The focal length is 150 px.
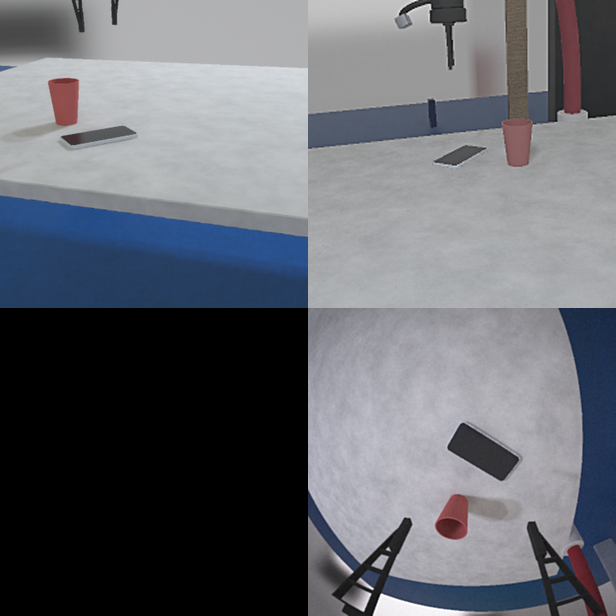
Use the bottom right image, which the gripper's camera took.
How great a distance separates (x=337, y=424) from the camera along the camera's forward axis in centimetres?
35.4

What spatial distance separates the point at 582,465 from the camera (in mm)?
984

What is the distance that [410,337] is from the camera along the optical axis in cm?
24.6

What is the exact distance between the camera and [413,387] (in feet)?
0.948

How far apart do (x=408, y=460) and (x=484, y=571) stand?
50.3 cm

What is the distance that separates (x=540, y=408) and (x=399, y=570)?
2.932ft

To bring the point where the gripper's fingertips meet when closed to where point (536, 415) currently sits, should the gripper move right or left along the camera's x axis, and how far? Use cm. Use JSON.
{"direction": "right", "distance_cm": 14.3}

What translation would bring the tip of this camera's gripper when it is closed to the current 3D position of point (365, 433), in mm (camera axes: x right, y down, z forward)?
(-260, -126, 229)

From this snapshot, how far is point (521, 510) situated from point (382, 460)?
1.249 feet

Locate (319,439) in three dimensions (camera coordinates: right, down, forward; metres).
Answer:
(-0.523, -0.078, 0.392)

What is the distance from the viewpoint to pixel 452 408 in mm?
294

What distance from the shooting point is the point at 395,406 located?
0.310 m

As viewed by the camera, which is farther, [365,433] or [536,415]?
[365,433]

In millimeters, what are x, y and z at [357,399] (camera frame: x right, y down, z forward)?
(-277, -159, 317)

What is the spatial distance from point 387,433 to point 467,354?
0.248 meters

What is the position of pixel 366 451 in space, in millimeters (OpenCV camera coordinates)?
(-264, -29, 368)

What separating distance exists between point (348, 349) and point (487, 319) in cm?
37.3

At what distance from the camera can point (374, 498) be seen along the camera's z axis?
0.428m

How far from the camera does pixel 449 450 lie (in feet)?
1.051

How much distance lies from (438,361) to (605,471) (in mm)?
1531

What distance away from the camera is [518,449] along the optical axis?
30.4cm
